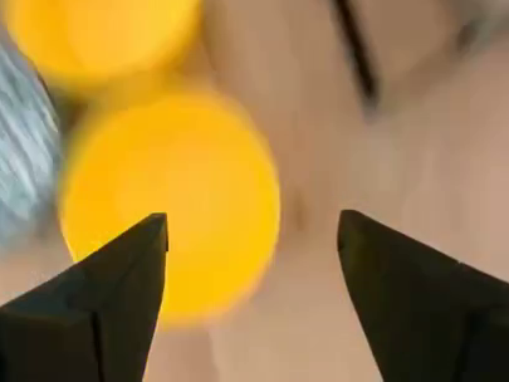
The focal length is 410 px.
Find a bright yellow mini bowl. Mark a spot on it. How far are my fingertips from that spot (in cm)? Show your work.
Where the fingertips would meet: at (249, 229), depth ≈ 10.9 cm
Bright yellow mini bowl: at (171, 156), depth ≈ 21.0 cm
Ahead = object depth − fingertip depth = 21.0 − 10.9 = 10.1 cm
Right of the fingertips ≈ -3.1 cm
Down from the fingertips ≈ -2.0 cm
Distance = √(ahead² + right² + down²) = √(10.1² + (-3.1)² + (-2.0)²) = 10.8 cm
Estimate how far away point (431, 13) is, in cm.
21.2
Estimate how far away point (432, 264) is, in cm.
7.2
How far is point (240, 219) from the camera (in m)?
0.200
